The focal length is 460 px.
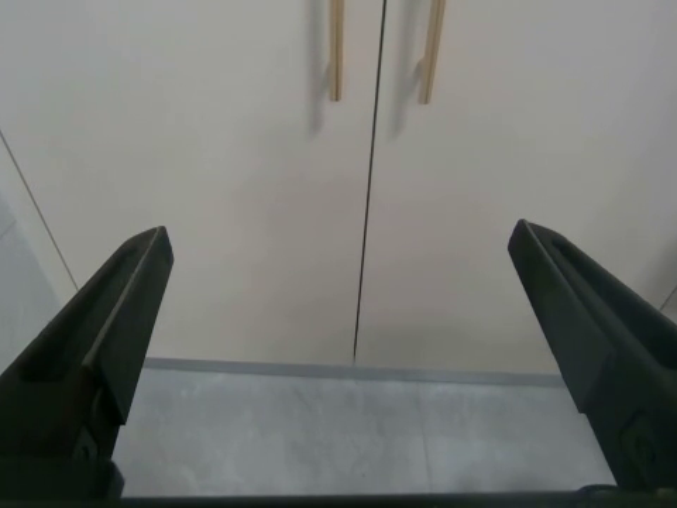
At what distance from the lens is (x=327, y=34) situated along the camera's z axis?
365 mm

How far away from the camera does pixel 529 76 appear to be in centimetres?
38.7

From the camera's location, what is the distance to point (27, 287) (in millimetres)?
520

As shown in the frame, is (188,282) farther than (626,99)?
Yes

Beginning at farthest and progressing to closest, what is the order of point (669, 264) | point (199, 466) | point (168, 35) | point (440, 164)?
point (199, 466) > point (669, 264) > point (440, 164) > point (168, 35)

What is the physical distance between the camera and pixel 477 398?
29.28 inches

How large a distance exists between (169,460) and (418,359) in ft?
1.287

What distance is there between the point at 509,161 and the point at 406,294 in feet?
0.659

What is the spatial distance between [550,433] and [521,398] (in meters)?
0.065

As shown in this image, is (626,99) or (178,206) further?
(178,206)

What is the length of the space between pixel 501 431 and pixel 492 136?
1.593ft

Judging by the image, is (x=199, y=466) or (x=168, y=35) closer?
(x=168, y=35)

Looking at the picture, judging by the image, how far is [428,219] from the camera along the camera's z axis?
0.489 meters

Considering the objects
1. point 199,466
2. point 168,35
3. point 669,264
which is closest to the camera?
point 168,35

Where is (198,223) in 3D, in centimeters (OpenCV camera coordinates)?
(-15.6, -3.3, 49.7)

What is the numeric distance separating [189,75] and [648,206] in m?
0.456

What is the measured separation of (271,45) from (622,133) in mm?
316

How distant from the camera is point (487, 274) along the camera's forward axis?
541 millimetres

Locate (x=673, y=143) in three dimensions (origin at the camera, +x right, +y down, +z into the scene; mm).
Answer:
(298, -99, 424)

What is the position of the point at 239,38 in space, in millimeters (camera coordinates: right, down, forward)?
(-82, -175, 368)

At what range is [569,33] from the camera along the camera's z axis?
1.194 feet

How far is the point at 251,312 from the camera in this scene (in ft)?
1.946

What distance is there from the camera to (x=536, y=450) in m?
0.690
